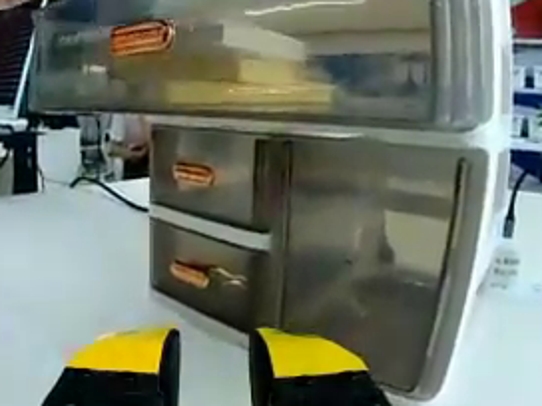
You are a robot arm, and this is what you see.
Pixel (387, 297) lies at roughly 8 inches from the camera.
The camera sees pixel (28, 251) at a depth of 15 inches.
Seen from the camera, pixel (277, 82) lies at a depth of 5 inches.
The z-distance from the camera to pixel (317, 351) is 4 inches.
From the lens, pixel (275, 152) is about 9 inches away.
